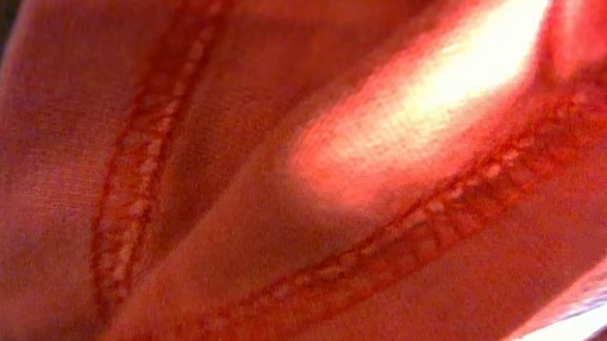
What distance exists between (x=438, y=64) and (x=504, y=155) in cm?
1.9

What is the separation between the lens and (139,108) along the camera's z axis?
0.204ft

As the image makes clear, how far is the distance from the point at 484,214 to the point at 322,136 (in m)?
0.029

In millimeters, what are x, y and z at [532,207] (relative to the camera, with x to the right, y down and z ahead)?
(37, 6, 69)

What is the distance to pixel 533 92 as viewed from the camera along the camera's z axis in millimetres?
69

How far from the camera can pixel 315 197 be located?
66 mm

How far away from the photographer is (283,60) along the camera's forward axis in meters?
0.064

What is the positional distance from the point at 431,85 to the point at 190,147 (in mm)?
35

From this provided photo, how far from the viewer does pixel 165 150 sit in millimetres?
66

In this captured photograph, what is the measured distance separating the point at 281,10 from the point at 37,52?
2.9 cm

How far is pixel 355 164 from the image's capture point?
0.218ft

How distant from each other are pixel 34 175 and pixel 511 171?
0.066m

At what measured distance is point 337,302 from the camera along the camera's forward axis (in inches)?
2.72

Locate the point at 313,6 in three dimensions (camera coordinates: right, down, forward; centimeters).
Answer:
(0.2, -2.2, 6.2)

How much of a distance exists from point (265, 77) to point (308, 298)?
1.32 inches

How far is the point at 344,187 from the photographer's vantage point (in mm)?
67

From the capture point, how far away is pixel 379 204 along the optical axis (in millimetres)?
69

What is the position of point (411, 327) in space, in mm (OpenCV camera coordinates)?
(17, 25, 68)
